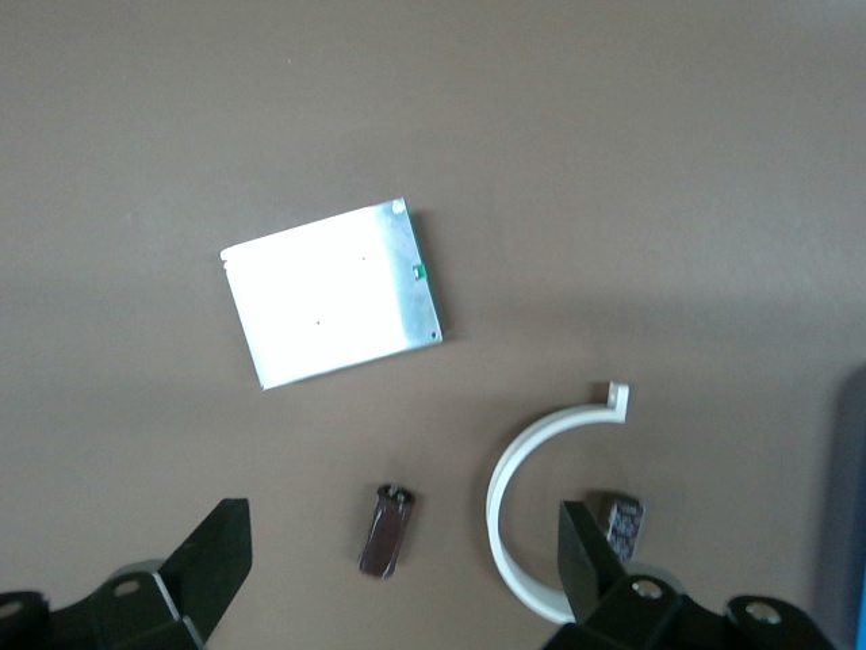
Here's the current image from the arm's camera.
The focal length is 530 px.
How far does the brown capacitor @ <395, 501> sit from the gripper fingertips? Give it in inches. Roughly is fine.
9 in
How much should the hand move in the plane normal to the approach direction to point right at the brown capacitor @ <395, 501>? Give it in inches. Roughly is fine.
1 in to the left and 3 in down
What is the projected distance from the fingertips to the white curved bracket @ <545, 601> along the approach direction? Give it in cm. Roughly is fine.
21 cm
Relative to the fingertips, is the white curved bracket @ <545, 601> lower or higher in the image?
Lower
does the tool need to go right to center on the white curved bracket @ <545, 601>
Yes
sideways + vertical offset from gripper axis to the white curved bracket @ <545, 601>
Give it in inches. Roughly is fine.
4 in to the right and 6 in down
